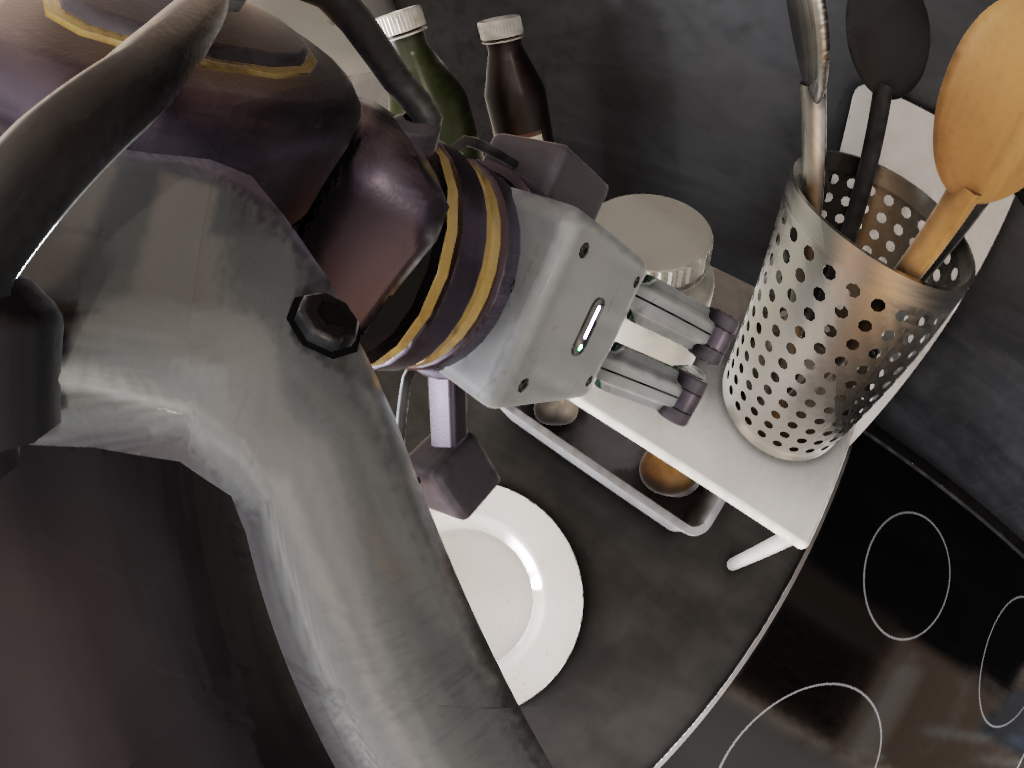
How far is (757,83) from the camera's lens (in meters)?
0.23

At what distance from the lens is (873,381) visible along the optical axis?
0.15m

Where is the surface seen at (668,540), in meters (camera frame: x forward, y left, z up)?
(0.373, -0.157, -0.157)

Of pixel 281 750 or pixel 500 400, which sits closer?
pixel 281 750

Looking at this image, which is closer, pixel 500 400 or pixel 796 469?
pixel 500 400

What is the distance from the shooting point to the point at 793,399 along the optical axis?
191mm

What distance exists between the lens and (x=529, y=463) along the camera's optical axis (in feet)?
1.47

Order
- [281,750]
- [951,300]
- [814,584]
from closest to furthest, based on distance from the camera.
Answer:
[281,750] → [951,300] → [814,584]

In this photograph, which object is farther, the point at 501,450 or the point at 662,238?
the point at 501,450

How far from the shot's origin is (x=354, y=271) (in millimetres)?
69

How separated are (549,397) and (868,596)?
450 millimetres

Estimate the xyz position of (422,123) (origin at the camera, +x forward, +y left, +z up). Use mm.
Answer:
(69, 18, 52)

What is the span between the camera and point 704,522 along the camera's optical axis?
0.30 meters

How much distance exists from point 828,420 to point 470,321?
0.21 m

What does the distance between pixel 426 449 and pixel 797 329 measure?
21.5 centimetres

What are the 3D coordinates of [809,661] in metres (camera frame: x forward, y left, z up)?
(0.263, -0.291, -0.272)

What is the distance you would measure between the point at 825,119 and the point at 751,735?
1.536ft

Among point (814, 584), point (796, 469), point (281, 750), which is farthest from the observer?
point (814, 584)

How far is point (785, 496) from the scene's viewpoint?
0.22 m

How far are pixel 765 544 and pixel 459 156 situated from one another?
0.32m

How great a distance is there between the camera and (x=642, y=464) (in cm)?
38.5

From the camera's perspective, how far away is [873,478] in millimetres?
338
